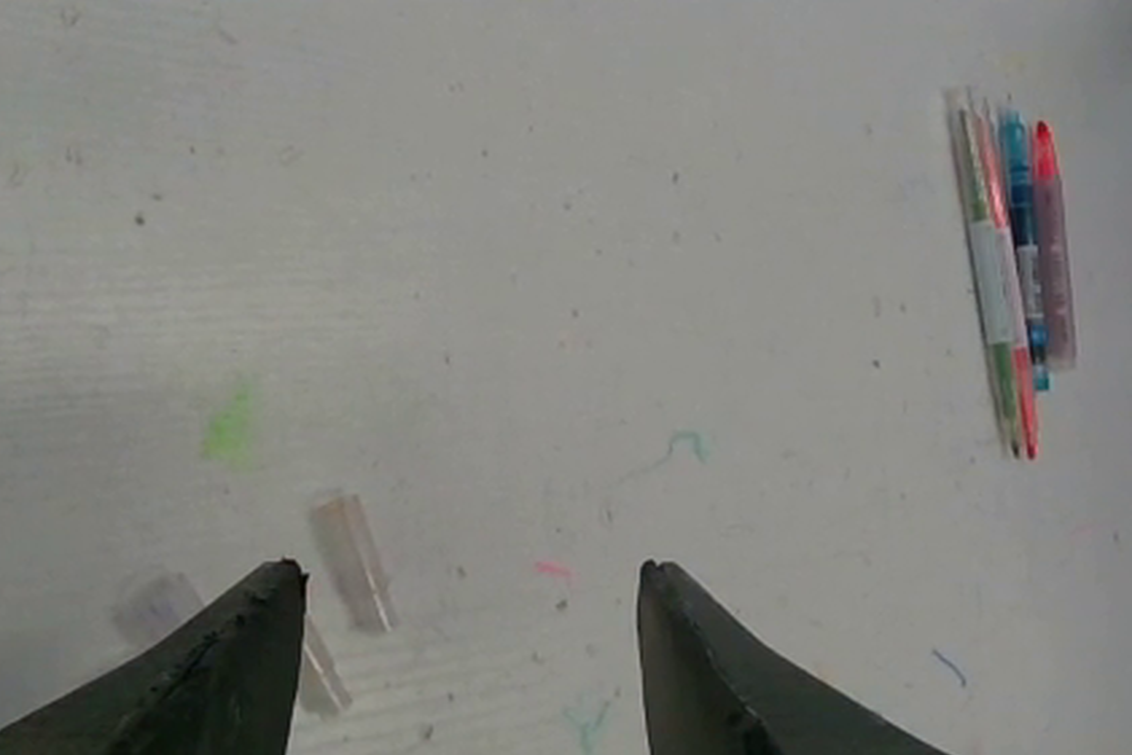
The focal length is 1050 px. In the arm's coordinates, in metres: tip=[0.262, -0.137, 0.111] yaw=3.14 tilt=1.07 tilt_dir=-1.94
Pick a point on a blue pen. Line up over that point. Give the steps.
Blue pen: at (1015, 135)
Where the gripper would land: (234, 550)
Gap right in the picture ≈ 0.316 m
Gap up in the picture ≈ 0.165 m
Picture right, in the arm's axes = (cos(yaw), sin(yaw)) = (cos(3.14), sin(3.14)) = (-1.000, 0.002)
Picture up, in the arm's axes = (-sin(yaw), cos(yaw)) = (-0.002, -1.000)
Move = gap right · picture right + gap up · picture up = 0.316 · (-1.000, 0.002) + 0.165 · (-0.002, -1.000) = (-0.316, -0.164) m
Target = tip + move = (0.262, -0.137) + (-0.316, -0.164) = (-0.054, -0.301) m
Distance to move = √((-0.316)² + (-0.164)²) = 0.356 m
Lined up already (within 0.02 m)? 0.356 ≥ 0.02, so no
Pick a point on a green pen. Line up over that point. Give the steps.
Green pen: at (985, 235)
Where the gripper would land: (234, 550)
Gap right in the picture ≈ 0.290 m
Gap up in the picture ≈ 0.118 m
Picture right, in the arm's axes = (cos(yaw), sin(yaw)) = (cos(3.14), sin(3.14)) = (-1.000, 0.002)
Picture up, in the arm's axes = (-sin(yaw), cos(yaw)) = (-0.002, -1.000)
Move = gap right · picture right + gap up · picture up = 0.290 · (-1.000, 0.002) + 0.118 · (-0.002, -1.000) = (-0.290, -0.117) m
Target = tip + move = (0.262, -0.137) + (-0.290, -0.117) = (-0.028, -0.254) m
Distance to move = √((-0.290)² + (-0.117)²) = 0.313 m
Lined up already (within 0.02 m)? 0.313 ≥ 0.02, so no
